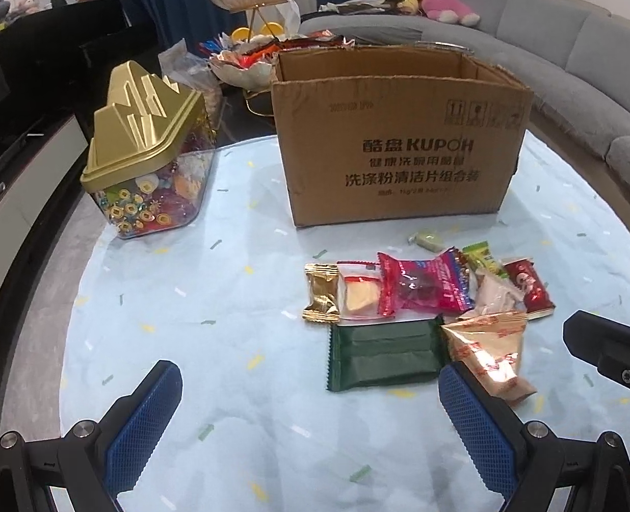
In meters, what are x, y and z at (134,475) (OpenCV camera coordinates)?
(-0.051, 0.061, 0.061)

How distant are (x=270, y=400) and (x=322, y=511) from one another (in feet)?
0.287

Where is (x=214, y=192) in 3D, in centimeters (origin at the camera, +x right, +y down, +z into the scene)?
(-12.7, -8.1, 37.8)

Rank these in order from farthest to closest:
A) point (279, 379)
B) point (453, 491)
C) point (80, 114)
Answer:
point (80, 114) > point (279, 379) > point (453, 491)

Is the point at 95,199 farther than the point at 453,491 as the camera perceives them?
Yes

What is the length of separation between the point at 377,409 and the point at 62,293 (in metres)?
1.150

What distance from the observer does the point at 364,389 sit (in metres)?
0.203

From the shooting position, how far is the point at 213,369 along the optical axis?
222 millimetres

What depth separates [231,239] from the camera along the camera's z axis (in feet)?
1.039

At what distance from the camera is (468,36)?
4.011ft

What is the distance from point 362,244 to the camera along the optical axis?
0.970 ft

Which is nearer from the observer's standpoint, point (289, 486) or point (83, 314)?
point (289, 486)

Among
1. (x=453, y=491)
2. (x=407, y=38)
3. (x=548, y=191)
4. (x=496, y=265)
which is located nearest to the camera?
(x=453, y=491)

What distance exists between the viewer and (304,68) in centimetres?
31.6

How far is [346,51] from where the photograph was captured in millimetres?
303

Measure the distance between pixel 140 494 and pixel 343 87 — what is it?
33.7 centimetres

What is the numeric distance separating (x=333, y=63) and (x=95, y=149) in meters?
0.282

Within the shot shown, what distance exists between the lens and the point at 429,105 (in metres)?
0.218

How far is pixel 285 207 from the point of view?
1.122 ft

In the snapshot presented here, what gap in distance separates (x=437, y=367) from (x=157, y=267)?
28.0 cm

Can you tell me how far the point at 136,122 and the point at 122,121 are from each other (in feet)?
0.056

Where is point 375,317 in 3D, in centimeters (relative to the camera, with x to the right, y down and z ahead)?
(4.7, 4.8, 23.6)
